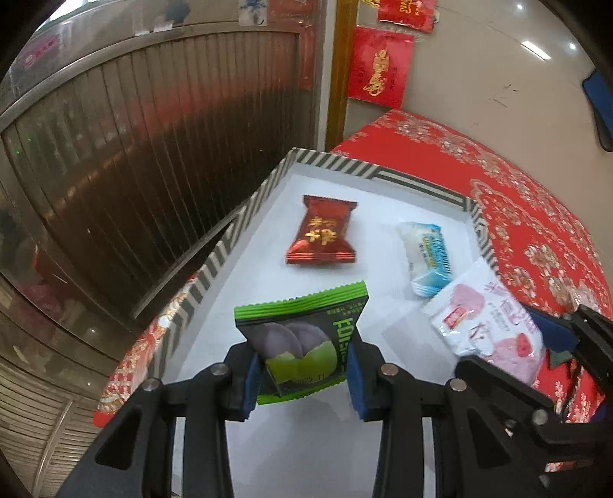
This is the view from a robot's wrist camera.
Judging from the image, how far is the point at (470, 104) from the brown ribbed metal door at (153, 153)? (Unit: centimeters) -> 76.8
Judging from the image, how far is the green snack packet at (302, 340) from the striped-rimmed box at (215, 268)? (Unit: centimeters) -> 9.3
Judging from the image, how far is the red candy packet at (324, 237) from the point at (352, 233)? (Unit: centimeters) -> 4.5
